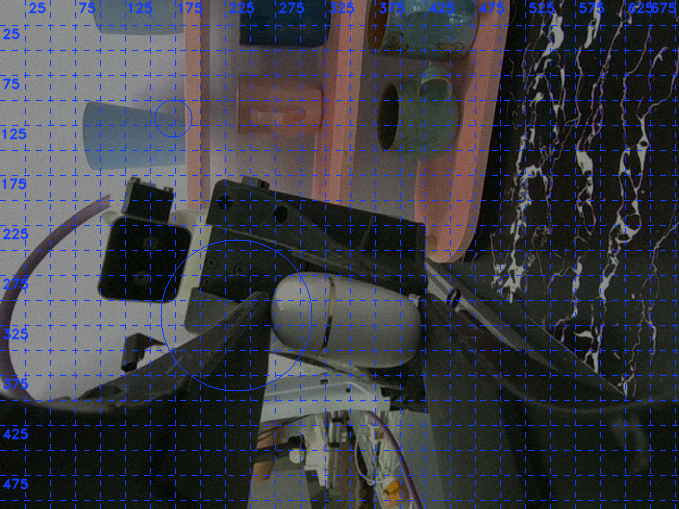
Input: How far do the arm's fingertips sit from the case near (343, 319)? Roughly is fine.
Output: Approximately 24 mm.
